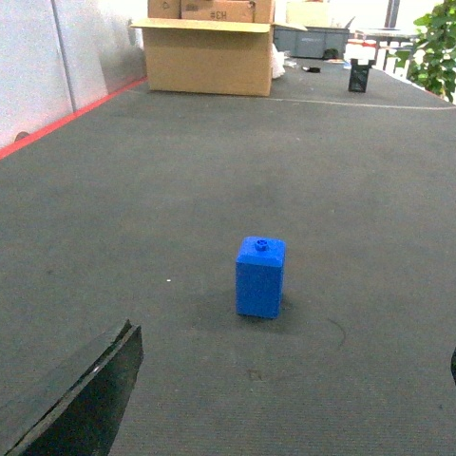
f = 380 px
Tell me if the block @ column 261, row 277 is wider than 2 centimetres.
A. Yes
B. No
A. Yes
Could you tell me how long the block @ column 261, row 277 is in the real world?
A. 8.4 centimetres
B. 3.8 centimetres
A. 8.4 centimetres
